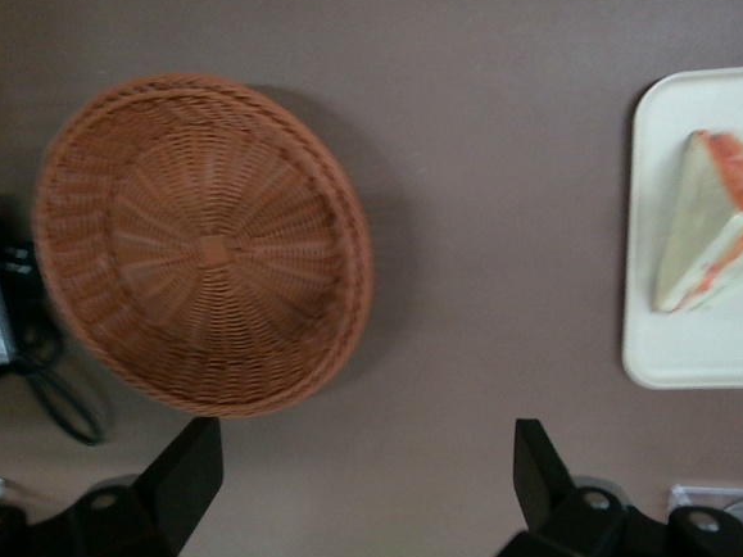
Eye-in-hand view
Would lifting the cream tray near x=714, y=353 straight up in the picture leave it on the left side of the image?
no
If the robot turns its camera a little to the right, does the sandwich move toward the middle of the view?
yes
If the sandwich were knocked straight sideways toward the farther of the photo's left and right edges, which edge would it head for, right or left?
left
For someone facing the lens head-on, which arm, left or right, could reach the reddish-brown wicker basket near x=202, y=244 without crossing their body?
right
